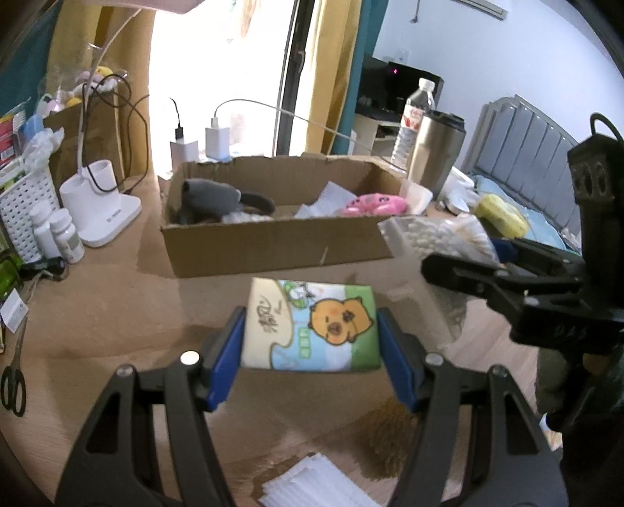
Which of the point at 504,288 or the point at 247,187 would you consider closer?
the point at 504,288

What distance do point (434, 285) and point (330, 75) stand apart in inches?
38.14

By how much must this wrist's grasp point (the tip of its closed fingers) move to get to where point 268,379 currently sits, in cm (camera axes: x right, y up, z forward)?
(-3.1, -5.8, 2.4)

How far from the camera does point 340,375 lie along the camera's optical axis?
0.164 meters

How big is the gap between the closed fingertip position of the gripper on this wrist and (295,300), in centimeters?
2.4

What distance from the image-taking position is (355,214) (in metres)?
0.265

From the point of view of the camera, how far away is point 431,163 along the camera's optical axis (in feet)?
1.176

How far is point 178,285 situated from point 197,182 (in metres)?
0.097

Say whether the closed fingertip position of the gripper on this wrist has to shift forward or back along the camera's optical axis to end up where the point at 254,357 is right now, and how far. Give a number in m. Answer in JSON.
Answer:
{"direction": "back", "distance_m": 0.037}

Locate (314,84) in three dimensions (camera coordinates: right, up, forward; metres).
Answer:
(0.017, 0.669, 0.783)

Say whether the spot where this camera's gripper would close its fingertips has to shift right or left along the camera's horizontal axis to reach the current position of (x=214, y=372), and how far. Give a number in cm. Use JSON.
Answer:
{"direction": "left", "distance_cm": 3.3}

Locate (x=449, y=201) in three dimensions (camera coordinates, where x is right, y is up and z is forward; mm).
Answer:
(258, 94, 383)

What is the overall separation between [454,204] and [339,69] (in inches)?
32.09

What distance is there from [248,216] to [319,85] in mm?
858

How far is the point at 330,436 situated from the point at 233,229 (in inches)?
6.56

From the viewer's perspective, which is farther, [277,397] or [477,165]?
[477,165]

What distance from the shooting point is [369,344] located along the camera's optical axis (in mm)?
102

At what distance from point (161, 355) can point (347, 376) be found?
14.6 cm

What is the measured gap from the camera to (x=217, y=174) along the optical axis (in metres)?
0.258

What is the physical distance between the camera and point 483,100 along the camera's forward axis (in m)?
1.294

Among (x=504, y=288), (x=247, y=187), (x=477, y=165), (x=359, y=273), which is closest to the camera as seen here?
(x=504, y=288)

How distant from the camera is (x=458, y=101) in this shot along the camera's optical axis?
4.670 feet

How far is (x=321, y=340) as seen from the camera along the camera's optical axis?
10.1 centimetres

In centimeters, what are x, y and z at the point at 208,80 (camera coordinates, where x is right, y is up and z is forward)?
(-56.3, 94.3, 97.5)

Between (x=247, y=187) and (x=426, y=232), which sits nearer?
(x=426, y=232)

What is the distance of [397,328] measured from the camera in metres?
0.097

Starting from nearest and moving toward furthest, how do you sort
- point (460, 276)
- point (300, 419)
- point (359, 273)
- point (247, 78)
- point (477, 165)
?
1. point (460, 276)
2. point (300, 419)
3. point (359, 273)
4. point (247, 78)
5. point (477, 165)
